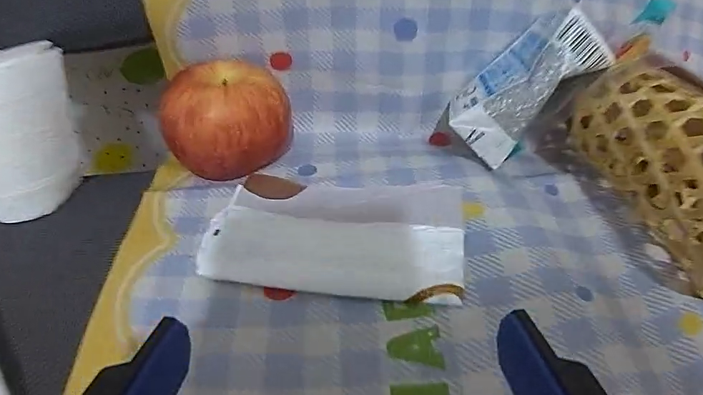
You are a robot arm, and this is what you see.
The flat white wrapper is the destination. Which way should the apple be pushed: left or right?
Right

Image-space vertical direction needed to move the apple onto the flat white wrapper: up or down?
Down

